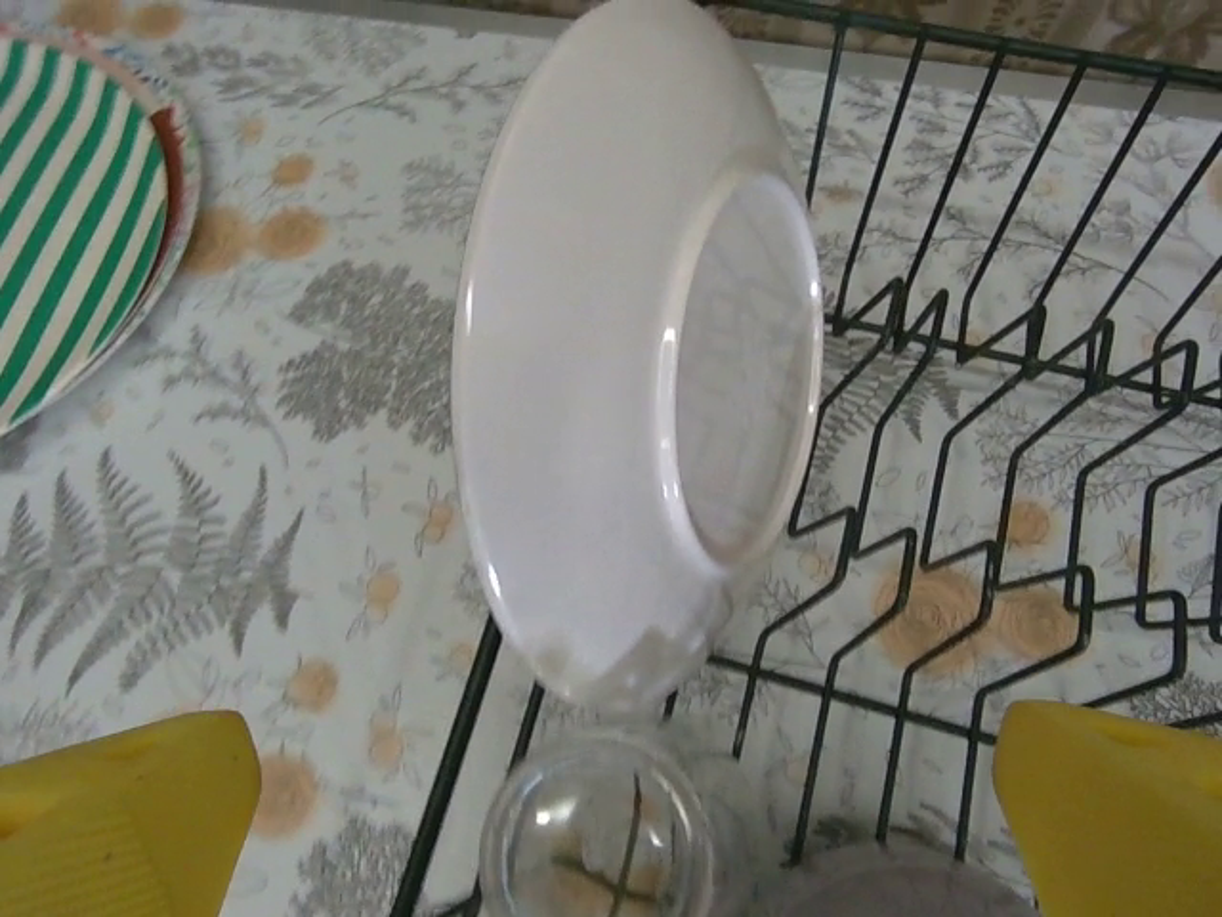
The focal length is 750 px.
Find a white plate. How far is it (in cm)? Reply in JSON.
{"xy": [638, 323], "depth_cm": 16.3}
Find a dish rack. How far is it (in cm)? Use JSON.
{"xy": [1177, 381], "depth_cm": 31.7}
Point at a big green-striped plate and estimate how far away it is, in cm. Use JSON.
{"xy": [83, 163], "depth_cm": 36.0}
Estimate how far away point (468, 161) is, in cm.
37.0
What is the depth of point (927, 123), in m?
0.369
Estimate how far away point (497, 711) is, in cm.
28.1
